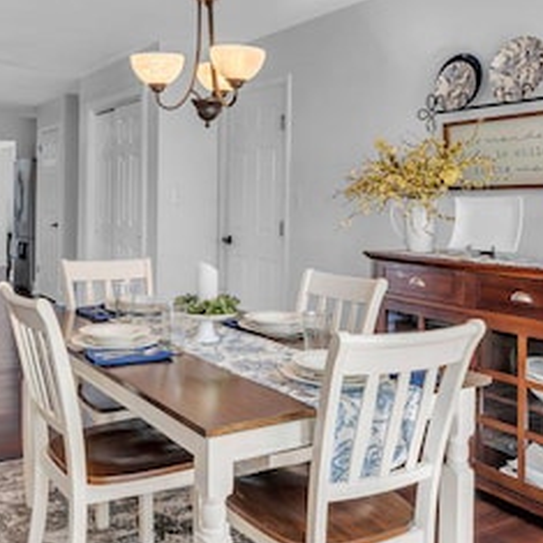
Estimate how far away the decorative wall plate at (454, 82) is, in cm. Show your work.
Edge pixels: (458, 53), (458, 110)
Actual span ≈ 28.4 cm
Span in pixels = 110 − 53 = 57 px
Focal length ≈ 700 px
Depth = focal length × actual span / span in pixels = 700 × 28.4 / 57 = 348.8 cm
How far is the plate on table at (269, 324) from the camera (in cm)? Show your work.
Edge pixels: (239, 323), (301, 326)
Actual span ≈ 21.8 cm
Span in pixels = √((301 − 239)² + (326 − 323)²) = 62 px
Depth = focal length × actual span / span in pixels = 700 × 21.8 / 62 = 246.1 cm
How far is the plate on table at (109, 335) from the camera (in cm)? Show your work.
Edge pixels: (72, 337), (156, 337)
Actual span ≈ 26.9 cm
Span in pixels = 156 − 72 = 84 px
Depth = focal length × actual span / span in pixels = 700 × 26.9 / 84 = 224.2 cm
